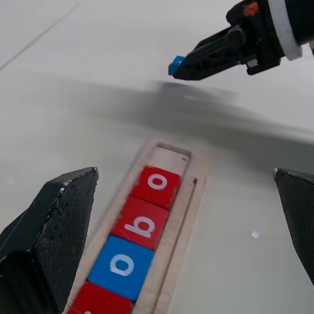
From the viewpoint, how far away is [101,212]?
174mm

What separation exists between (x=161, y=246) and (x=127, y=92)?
0.160m

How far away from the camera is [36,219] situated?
0.063 metres

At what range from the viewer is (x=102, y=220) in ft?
0.557

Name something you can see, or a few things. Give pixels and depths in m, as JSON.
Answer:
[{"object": "tray", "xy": [183, 210], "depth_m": 0.181}]

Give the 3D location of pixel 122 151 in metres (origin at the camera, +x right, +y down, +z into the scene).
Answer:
(-0.028, -0.005, 0.210)

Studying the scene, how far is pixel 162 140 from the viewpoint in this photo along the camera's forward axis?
0.718 ft

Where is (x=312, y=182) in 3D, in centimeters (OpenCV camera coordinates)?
(4.7, 0.8, 7.6)

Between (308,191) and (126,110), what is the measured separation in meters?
0.190

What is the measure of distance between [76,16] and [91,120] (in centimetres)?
20.9

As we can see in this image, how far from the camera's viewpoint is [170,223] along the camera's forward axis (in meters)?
0.172

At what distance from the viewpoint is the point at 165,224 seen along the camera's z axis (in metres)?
0.171

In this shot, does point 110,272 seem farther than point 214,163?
No

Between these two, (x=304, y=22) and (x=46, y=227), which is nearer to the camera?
(x=46, y=227)

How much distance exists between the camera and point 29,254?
5.6cm

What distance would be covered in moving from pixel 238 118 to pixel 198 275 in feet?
0.519

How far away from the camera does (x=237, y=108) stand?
26.3 centimetres

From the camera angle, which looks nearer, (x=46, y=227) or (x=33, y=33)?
(x=46, y=227)
